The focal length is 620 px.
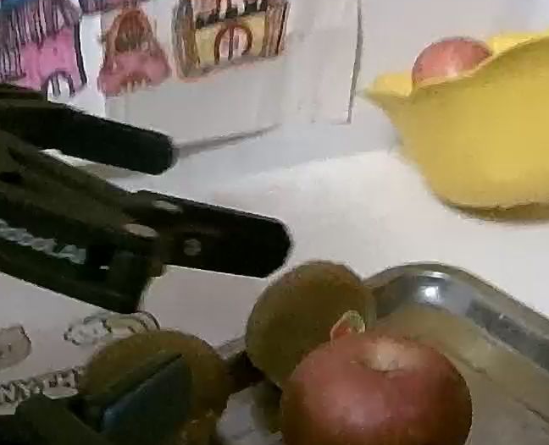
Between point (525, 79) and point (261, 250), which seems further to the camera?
point (525, 79)

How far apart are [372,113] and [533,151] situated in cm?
18.4

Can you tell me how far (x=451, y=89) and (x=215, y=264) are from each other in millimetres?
202

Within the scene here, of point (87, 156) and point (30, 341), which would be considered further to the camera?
point (30, 341)

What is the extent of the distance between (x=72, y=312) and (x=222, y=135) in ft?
0.579

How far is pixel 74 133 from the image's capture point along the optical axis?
25.8 cm

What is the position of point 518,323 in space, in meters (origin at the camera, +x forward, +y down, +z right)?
(0.309, 0.053, 0.125)

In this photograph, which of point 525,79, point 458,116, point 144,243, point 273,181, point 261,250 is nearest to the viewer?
point 144,243

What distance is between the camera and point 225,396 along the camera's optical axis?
0.251m

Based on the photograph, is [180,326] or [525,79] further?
[180,326]

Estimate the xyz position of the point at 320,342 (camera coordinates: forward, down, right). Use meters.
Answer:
(0.276, 0.053, 0.020)

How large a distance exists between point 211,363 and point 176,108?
0.780 ft

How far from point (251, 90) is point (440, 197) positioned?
0.156 metres

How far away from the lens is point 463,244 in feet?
1.295

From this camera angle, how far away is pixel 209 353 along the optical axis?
0.249m

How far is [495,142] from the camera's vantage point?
34.2 centimetres

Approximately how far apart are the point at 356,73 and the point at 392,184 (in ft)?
0.302

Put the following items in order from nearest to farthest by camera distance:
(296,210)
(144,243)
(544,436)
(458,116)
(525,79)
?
(144,243) < (544,436) < (525,79) < (458,116) < (296,210)

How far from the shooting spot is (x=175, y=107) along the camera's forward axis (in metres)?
0.436

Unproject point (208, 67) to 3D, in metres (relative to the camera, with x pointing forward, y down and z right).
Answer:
(0.430, -0.106, -0.047)

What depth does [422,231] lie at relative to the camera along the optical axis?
40.9 cm

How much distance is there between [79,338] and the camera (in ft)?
1.096

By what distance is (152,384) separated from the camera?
11.4 cm
